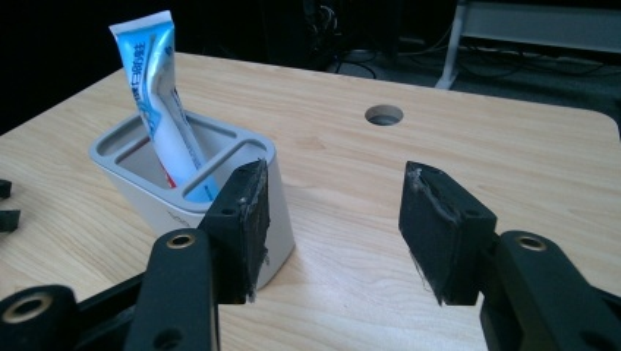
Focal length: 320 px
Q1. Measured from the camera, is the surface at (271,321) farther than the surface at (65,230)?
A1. no

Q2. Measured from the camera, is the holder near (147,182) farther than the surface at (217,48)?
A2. no

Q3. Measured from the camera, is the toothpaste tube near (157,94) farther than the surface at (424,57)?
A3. no

